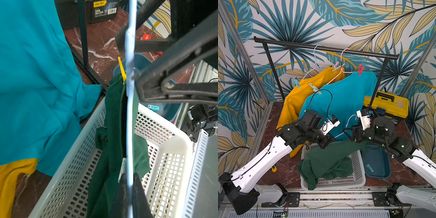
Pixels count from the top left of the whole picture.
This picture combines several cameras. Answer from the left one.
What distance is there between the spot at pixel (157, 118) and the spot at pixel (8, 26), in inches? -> approx. 13 inches
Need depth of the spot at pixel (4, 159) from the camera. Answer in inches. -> approx. 11 inches
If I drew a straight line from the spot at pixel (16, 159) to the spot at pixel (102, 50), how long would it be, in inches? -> approx. 16 inches
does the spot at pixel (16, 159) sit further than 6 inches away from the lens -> yes
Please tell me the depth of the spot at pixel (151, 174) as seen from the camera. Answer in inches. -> approx. 14 inches
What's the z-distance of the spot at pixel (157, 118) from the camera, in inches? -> approx. 12 inches
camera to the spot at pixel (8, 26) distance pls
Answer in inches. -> approx. 9 inches
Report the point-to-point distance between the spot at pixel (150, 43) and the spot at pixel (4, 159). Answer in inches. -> approx. 13 inches
